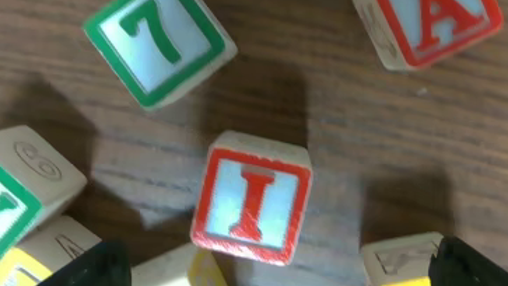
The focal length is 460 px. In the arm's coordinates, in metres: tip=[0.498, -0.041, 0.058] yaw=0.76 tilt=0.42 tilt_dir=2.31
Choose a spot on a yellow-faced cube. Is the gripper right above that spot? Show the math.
Yellow-faced cube: at (65, 240)
Where the gripper would land: (272, 218)
Error right in the picture ~ -0.066 m
Error up in the picture ~ -0.013 m
Picture right, in the arm's axes = (cos(yaw), sin(yaw)) = (cos(0.76), sin(0.76)) = (0.725, 0.689)
Picture up, in the arm's axes = (-sin(yaw), cos(yaw)) = (-0.689, 0.725)
Move = error right * picture right + error up * picture up = -0.066 * (0.725, 0.689) + (-0.013) * (-0.689, 0.725) = (-0.039, -0.055) m
New position = tip + move = (0.498, -0.041) + (-0.039, -0.055) = (0.459, -0.096) m
Length of the move = sqrt((-0.039)**2 + (-0.055)**2) = 0.067 m
Lined up (within 0.02 m)? 0.067 >= 0.02, so no
